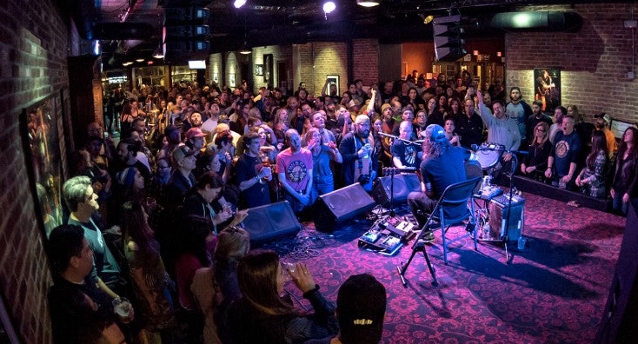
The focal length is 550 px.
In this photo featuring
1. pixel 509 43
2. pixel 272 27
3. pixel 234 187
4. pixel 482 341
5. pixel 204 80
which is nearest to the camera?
pixel 482 341

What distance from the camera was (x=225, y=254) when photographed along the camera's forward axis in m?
3.55

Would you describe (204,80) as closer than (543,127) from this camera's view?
No

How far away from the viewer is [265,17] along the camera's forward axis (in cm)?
1995

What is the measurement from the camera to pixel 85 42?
1217 cm

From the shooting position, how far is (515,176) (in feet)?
34.2

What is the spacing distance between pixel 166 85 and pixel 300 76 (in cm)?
1487

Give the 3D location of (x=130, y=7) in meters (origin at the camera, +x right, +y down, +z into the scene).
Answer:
(-3.01, -2.63, 8.92)

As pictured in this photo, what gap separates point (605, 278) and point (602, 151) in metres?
3.36

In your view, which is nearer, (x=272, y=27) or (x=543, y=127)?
(x=543, y=127)

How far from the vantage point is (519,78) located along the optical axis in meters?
13.2

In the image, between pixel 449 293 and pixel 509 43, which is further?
pixel 509 43

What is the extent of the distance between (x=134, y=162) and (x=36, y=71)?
3066 millimetres

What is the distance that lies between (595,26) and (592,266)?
22.7 ft

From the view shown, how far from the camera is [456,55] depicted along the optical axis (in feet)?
35.0

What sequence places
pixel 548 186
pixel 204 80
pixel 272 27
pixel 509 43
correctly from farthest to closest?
1. pixel 204 80
2. pixel 272 27
3. pixel 509 43
4. pixel 548 186

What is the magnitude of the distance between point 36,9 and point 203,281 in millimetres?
2321

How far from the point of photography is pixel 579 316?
5.39m

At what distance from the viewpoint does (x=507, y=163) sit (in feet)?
34.7

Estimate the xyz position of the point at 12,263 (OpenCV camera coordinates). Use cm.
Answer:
(-114, 34, 204)

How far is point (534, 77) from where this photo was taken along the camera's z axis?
1288 cm

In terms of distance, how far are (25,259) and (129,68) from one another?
31296mm

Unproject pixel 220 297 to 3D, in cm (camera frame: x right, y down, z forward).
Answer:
(-63, 81, 350)
